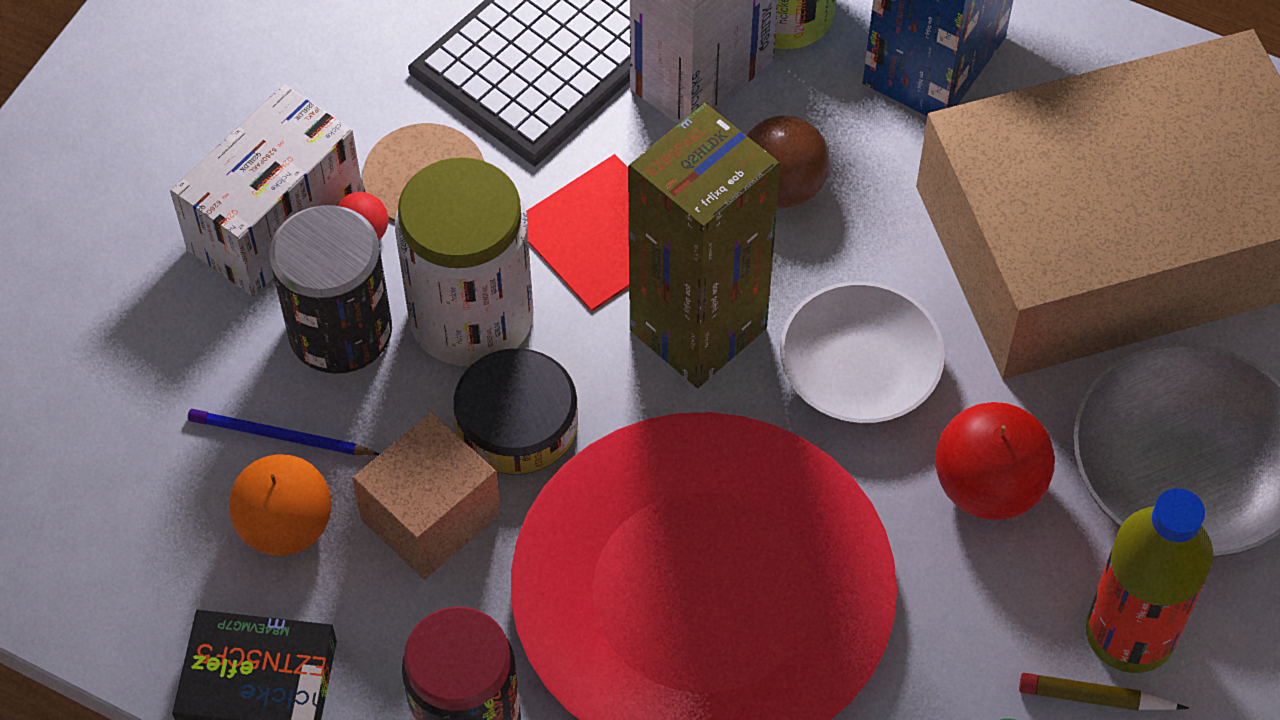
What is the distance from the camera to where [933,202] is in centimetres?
180.9

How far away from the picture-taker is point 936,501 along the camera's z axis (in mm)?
1711

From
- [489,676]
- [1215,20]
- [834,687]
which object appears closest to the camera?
[489,676]

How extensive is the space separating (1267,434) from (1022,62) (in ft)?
1.183

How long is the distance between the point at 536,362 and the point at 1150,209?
1.429ft

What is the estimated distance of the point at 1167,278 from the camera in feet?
5.598

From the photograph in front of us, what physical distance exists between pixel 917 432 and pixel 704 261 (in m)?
0.225

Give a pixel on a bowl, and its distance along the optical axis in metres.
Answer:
[862, 352], 1.767 metres

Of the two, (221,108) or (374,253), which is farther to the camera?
(221,108)

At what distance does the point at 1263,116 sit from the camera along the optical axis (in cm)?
176.2

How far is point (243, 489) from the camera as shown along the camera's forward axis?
5.421 ft

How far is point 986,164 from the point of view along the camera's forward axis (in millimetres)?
1741

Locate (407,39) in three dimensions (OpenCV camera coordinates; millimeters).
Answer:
(-178, -245, 1914)

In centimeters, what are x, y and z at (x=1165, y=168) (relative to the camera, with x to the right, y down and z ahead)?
(36.5, -13.3, 173.9)

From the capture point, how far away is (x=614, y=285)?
1.796 metres

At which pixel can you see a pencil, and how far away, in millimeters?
(278, 433), 1729 millimeters

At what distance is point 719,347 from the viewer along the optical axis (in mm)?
1735

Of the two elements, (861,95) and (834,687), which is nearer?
(834,687)

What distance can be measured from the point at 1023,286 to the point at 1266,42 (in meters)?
1.295
